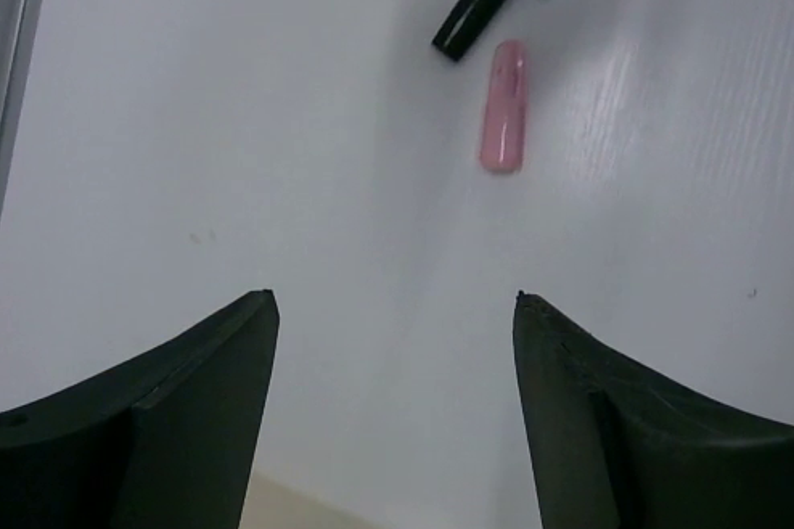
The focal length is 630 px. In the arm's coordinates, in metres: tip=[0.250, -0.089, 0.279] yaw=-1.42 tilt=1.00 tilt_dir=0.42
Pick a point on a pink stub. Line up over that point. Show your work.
Pink stub: pixel (502, 143)
Where the gripper would land: (572, 290)
Offset right in the image: about -0.040 m
Offset up in the image: about 0.095 m
Image right, in the arm's axes = (cos(yaw), sin(yaw)) = (cos(-1.42), sin(-1.42)) = (0.150, -0.989)
Image up, in the arm's axes = (-sin(yaw), cos(yaw)) = (0.989, 0.150)
Move = offset right * image right + offset up * image up = -0.040 * (0.150, -0.989) + 0.095 * (0.989, 0.150) = (0.088, 0.054) m
Target = tip + move = (0.250, -0.089) + (0.088, 0.054) = (0.338, -0.035) m
Distance to move = sqrt(0.088^2 + 0.054^2) = 0.103 m
Lined up already (within 0.02 m)? 0.103 >= 0.02, so no
